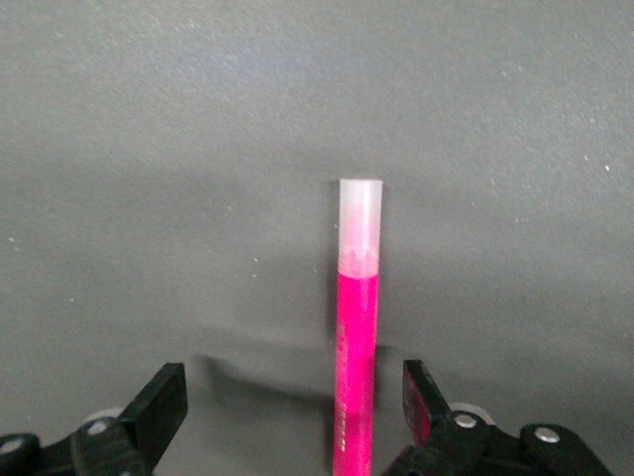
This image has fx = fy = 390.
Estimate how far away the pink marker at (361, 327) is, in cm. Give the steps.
Real span ≈ 1.6 cm
Endpoints: (336, 327), (377, 328)
Span in the image = √((377 - 336)² + (328 - 327)²) = 41 px
Depth = focal length · real span / span in the image = 390 · 1.6 / 41 = 15.2 cm
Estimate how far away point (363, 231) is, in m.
0.144
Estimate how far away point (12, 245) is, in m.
0.156
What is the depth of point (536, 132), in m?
0.139
